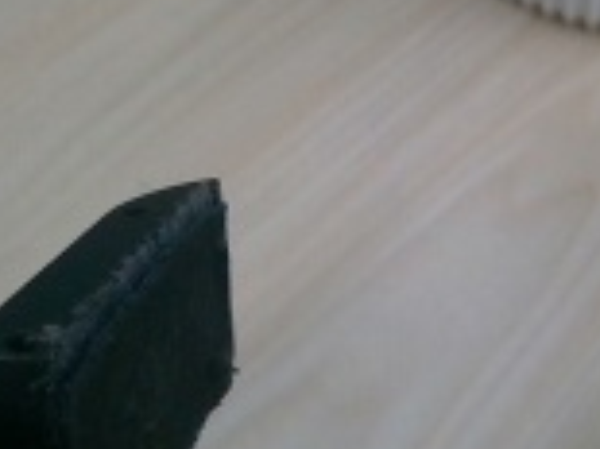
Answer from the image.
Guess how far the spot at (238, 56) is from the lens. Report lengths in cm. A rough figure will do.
28 cm.
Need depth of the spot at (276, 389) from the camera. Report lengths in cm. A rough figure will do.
21 cm.
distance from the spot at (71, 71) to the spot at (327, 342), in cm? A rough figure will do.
13 cm.
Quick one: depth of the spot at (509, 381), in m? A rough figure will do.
0.20 m.
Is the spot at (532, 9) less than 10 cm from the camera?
No.
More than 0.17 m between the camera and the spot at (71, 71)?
Yes.
